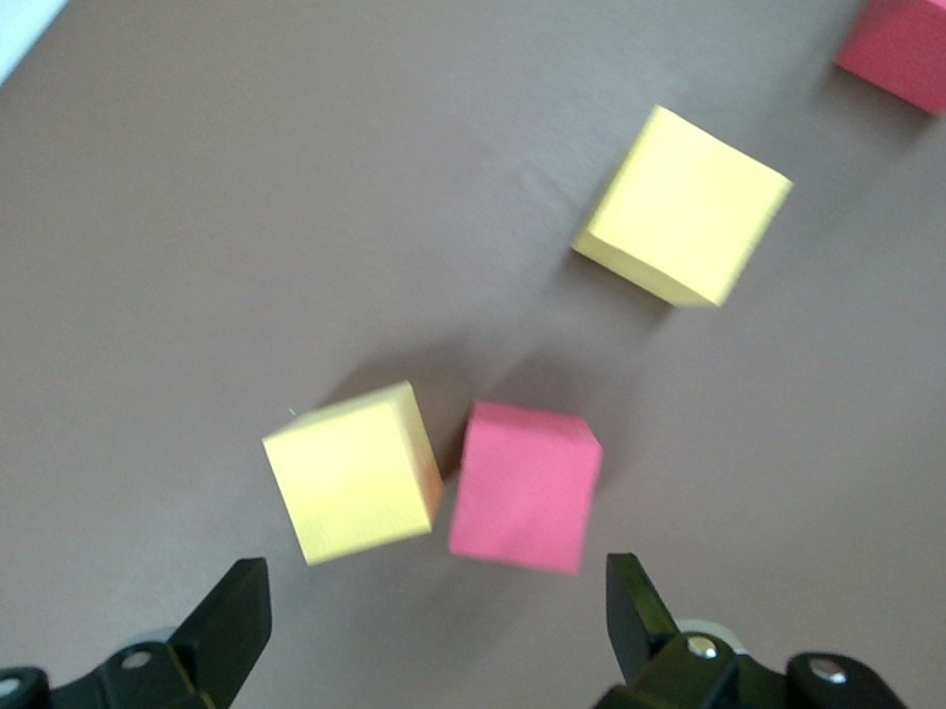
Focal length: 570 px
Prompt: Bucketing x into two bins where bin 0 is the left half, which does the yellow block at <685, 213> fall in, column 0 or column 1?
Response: Column 1.

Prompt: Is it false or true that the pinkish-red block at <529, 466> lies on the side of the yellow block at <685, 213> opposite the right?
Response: True.

